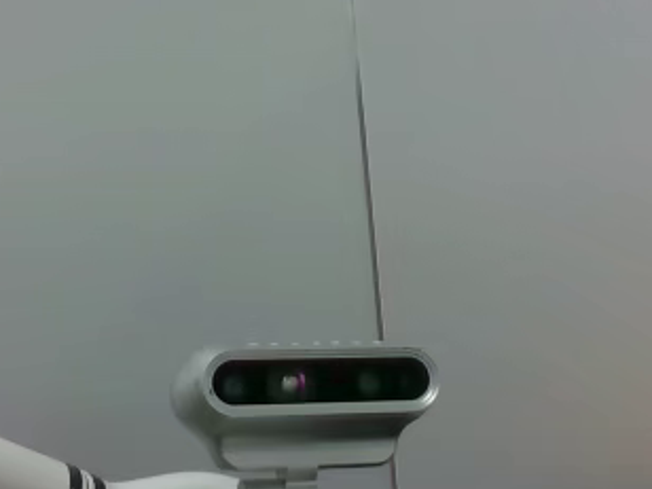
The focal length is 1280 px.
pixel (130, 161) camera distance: 73.8 centimetres
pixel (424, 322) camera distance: 76.1 centimetres
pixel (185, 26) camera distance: 74.9 centimetres
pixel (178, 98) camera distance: 74.5 centimetres
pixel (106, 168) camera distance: 73.5 centimetres
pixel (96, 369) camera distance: 72.6 centimetres
